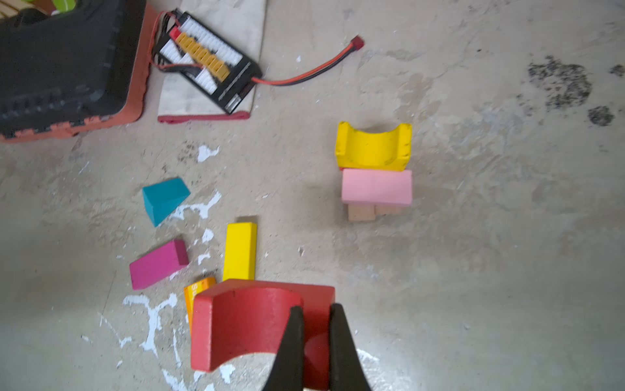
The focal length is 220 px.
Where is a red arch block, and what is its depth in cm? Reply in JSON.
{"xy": [239, 310], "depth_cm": 10.3}
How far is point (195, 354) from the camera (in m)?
0.09
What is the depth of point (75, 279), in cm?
27.5
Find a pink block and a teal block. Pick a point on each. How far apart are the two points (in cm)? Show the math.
Pink block: pixel (168, 258), depth ≈ 23.8 cm
Teal block: pixel (166, 194), depth ≈ 25.6 cm
Difference in the image plane ≈ 6.6 cm
Depth difference = 25.6 − 23.8 = 1.8 cm
Distance = √(difference in the image plane² + depth difference²) = √(6.6² + 1.8²) = 6.8 cm
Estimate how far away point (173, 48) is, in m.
0.29
